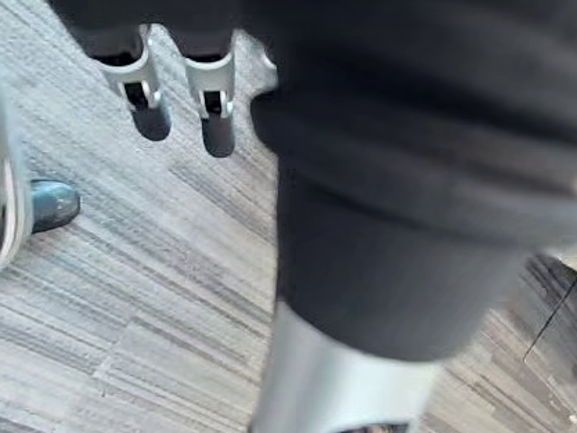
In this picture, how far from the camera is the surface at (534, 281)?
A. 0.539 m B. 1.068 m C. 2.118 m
B. 1.068 m

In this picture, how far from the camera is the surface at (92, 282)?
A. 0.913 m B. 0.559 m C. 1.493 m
B. 0.559 m

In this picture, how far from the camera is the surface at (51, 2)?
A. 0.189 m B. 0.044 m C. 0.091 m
C. 0.091 m

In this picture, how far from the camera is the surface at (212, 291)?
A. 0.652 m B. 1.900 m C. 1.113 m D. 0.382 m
A. 0.652 m

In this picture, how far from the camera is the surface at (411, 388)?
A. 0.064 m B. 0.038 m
A. 0.064 m

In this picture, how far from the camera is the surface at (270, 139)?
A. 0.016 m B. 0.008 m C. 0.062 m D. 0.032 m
C. 0.062 m

